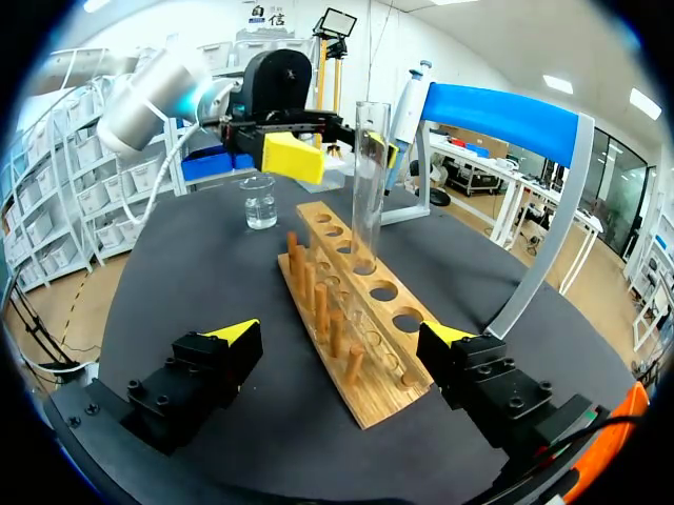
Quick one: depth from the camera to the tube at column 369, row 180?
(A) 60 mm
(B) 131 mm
(B) 131 mm
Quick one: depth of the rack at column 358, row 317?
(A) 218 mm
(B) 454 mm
(A) 218 mm
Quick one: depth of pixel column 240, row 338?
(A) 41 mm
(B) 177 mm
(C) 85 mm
(C) 85 mm
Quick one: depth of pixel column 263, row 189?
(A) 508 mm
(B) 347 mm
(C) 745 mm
(B) 347 mm
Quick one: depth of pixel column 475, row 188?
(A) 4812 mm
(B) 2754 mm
(B) 2754 mm
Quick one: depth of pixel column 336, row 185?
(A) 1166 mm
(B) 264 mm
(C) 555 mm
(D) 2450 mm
(C) 555 mm
